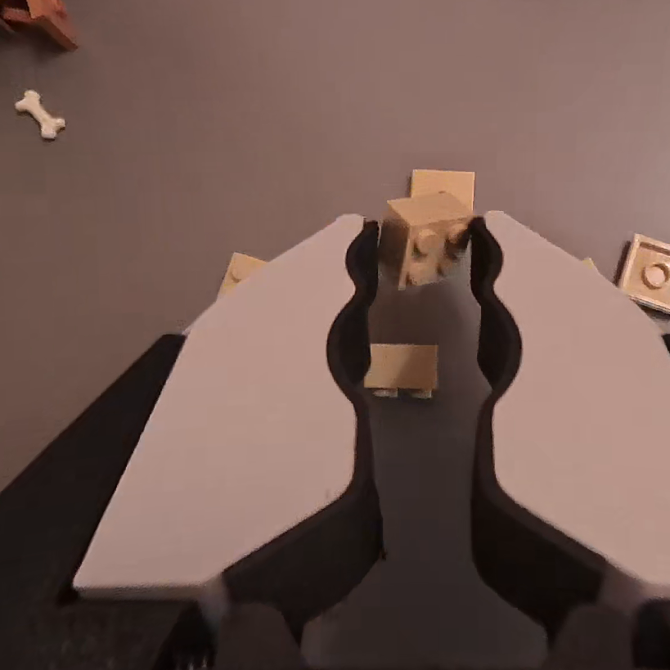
From the viewpoint of this shot, is pixel (485, 86) under 40 cm away? Reply YES or NO. YES.
In this image, which is closer: pixel (64, 142) or pixel (509, 443)? Pixel (509, 443).
the camera and pixel (612, 343) more than 4 cm apart? Reply YES or NO. YES.
Distance from pixel (64, 142) to pixel (509, 443)? 15.9 cm.
If you stretched a string from pixel (509, 642) straight to pixel (10, 667), how long would it be? 11.6 cm.
Say which is more distant from the camera: pixel (509, 642) or pixel (631, 584). Pixel (509, 642).
